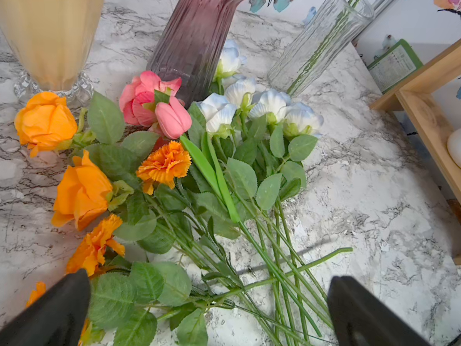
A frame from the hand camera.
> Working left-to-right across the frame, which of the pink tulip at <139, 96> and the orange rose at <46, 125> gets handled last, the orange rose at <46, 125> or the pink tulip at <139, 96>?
the pink tulip
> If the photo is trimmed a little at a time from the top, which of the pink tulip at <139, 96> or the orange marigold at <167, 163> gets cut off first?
the pink tulip
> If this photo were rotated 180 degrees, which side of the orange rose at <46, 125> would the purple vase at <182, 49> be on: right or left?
left
